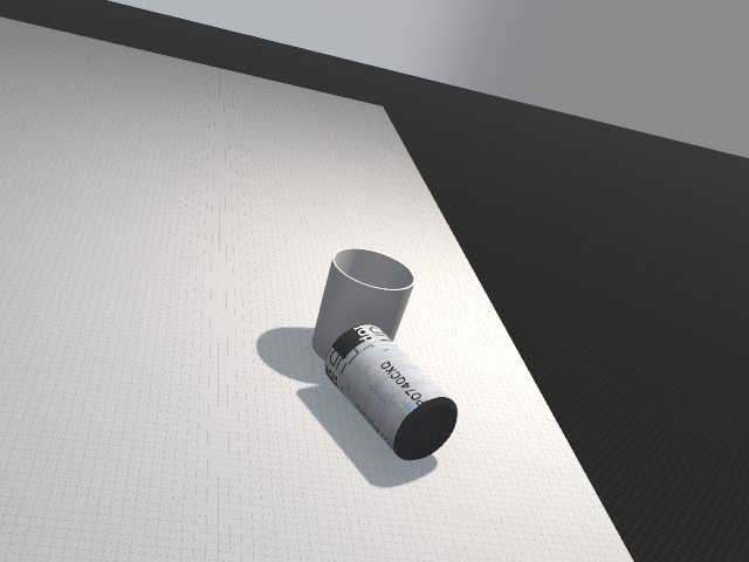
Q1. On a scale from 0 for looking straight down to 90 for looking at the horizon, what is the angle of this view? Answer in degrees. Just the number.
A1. 65

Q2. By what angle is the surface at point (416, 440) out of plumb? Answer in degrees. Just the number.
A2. 0

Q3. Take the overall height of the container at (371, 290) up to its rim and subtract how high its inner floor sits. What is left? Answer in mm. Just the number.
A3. 91

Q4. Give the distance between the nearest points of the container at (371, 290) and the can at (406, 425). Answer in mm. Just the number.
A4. 6

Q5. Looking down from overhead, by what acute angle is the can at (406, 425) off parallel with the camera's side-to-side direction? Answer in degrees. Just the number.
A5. 56

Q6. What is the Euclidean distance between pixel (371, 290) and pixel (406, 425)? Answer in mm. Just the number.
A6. 147

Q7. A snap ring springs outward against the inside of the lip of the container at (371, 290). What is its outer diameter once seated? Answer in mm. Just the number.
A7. 79

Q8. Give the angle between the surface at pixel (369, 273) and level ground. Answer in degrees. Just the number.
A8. 89

